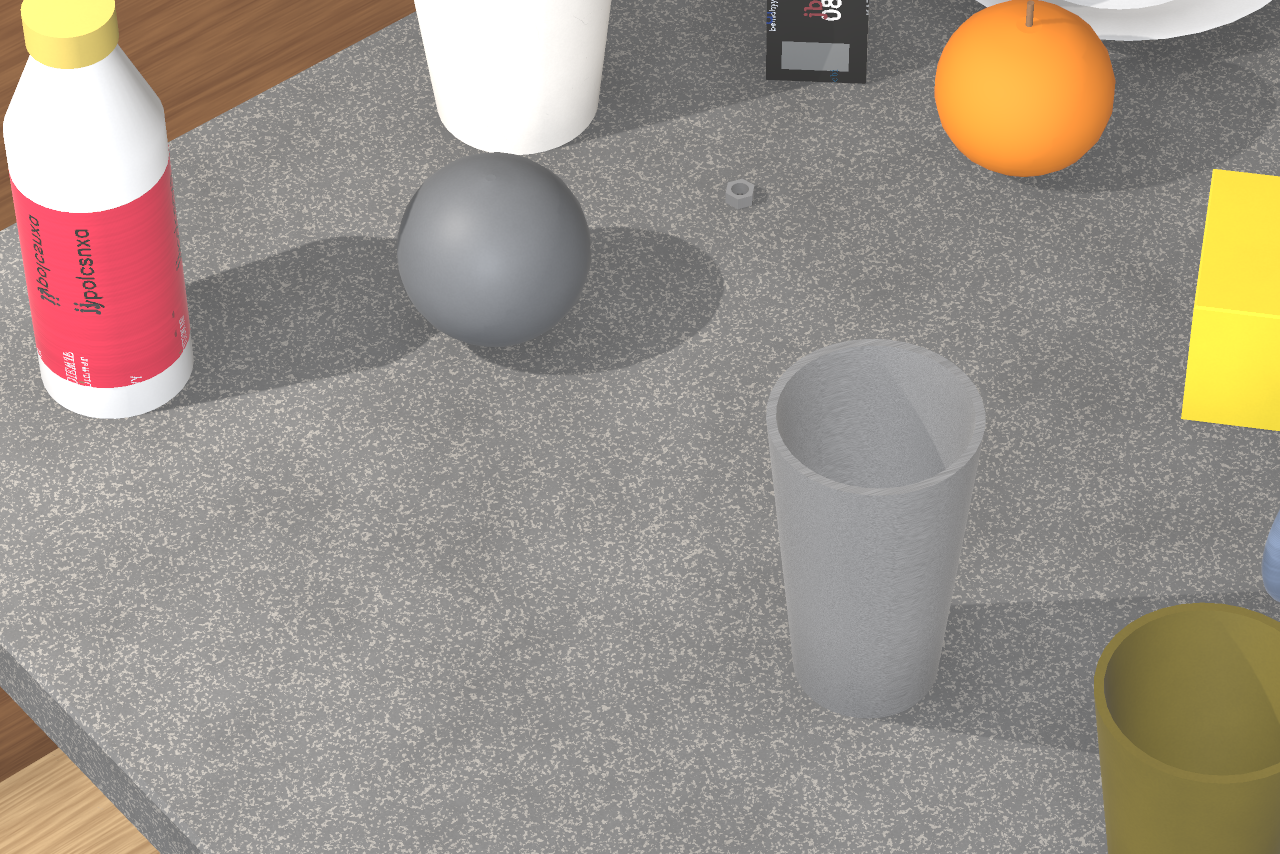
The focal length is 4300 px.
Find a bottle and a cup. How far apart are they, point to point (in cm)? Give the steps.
Bottle: pixel (96, 216), depth ≈ 139.8 cm
Cup: pixel (871, 540), depth ≈ 129.7 cm
Gap across the image ≈ 26.7 cm
Depth gap = 139.8 − 129.7 = 10.1 cm
Straight-line distance = √(gap across the image² + depth gap²) = √(26.7² + 10.1²) = 28.5 cm
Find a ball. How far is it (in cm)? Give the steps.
Pixel: (494, 249)
Edges: (494, 152), (494, 346)
Apparent size = 346 − 152 = 194 px
Actual size ≈ 6.6 cm
Depth = focal length × actual size ÷ apparent size = 4300 × 6.6 ÷ 194 = 146.3 cm
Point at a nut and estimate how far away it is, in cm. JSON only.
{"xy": [740, 188], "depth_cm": 153.9}
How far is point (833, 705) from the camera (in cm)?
136.7
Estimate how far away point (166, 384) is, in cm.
146.5
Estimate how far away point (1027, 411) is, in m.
1.463
